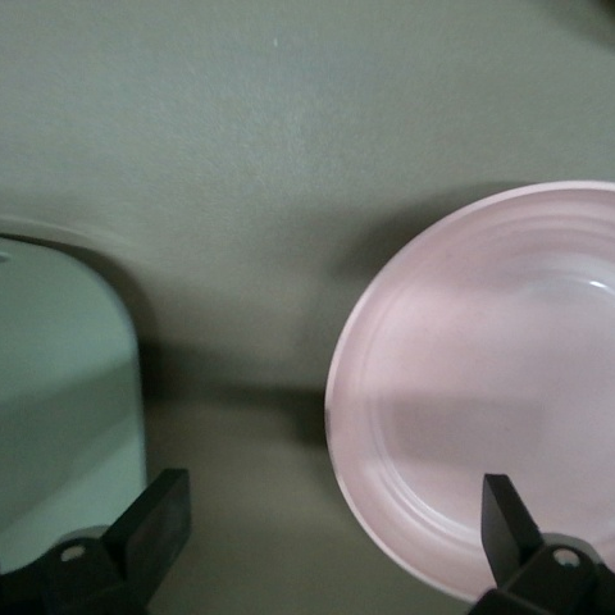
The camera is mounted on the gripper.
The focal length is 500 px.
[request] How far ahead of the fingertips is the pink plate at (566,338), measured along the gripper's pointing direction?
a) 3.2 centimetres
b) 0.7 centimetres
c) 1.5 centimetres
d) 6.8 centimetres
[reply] d
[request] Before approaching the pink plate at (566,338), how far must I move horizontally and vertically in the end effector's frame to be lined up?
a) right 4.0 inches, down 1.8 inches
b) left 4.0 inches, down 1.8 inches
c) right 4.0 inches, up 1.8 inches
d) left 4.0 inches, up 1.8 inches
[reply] c
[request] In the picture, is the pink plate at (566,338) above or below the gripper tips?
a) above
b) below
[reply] a
